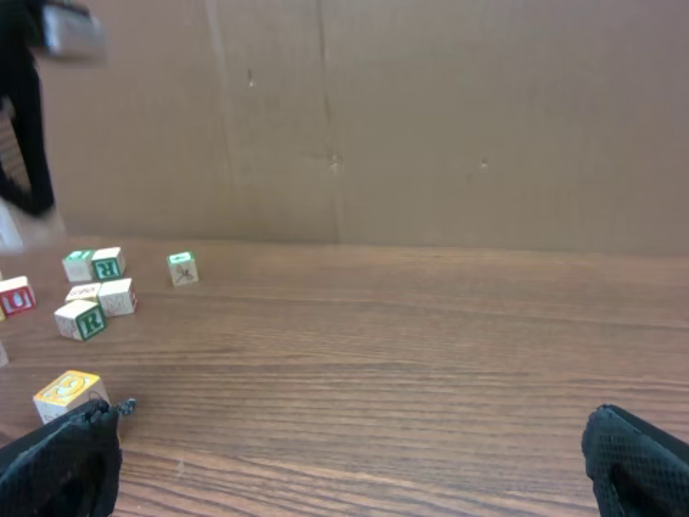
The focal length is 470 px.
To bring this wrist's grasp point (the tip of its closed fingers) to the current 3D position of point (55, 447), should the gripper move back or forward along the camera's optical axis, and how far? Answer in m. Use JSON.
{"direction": "back", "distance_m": 0.021}

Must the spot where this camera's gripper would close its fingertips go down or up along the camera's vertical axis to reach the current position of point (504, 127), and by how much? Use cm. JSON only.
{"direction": "up", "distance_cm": 19.2}

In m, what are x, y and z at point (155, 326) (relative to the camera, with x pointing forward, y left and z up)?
(0.494, 0.196, -0.071)

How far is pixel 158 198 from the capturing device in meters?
0.712

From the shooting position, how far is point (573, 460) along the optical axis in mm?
303

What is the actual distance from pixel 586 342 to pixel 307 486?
0.279 metres

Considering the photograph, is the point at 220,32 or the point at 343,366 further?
the point at 220,32

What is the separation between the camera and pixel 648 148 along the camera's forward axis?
51.9 cm

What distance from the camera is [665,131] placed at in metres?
0.508

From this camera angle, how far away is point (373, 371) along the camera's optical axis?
0.403 meters

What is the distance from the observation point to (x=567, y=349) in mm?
408

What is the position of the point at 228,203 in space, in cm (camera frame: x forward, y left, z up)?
(68.1, 16.6, 8.0)

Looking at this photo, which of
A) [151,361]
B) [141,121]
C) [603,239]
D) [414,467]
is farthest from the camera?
[141,121]

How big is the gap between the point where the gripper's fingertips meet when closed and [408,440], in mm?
258

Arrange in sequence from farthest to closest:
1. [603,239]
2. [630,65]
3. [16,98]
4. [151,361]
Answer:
[603,239] → [630,65] → [151,361] → [16,98]

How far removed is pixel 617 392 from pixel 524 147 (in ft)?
1.017

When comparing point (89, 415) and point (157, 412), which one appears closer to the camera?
point (89, 415)

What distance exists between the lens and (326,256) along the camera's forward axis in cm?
62.9

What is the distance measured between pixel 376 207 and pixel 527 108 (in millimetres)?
222

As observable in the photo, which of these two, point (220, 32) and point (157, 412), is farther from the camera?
point (220, 32)

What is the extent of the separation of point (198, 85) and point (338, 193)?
0.230m

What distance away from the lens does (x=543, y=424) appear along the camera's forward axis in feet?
1.092

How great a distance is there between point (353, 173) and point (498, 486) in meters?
0.423

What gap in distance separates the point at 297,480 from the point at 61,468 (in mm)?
262

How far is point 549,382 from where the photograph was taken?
0.373 m

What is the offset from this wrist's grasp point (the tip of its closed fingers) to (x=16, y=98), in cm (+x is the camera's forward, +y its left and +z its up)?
(15.0, 17.2, 11.7)

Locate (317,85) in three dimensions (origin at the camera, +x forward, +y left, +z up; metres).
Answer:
(0.580, 0.032, 0.215)
